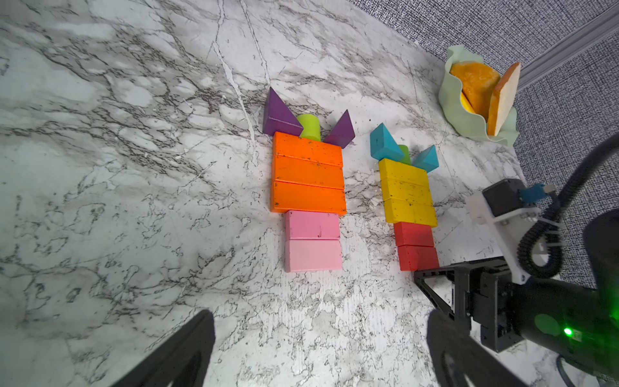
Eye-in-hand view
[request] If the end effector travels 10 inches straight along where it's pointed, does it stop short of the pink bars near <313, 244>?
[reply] no
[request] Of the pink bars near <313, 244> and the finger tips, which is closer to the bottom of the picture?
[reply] the finger tips
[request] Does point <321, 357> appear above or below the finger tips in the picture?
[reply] below
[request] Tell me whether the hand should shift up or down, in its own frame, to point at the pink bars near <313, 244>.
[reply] down
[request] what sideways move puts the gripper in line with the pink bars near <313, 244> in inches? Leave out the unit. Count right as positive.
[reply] -0.1
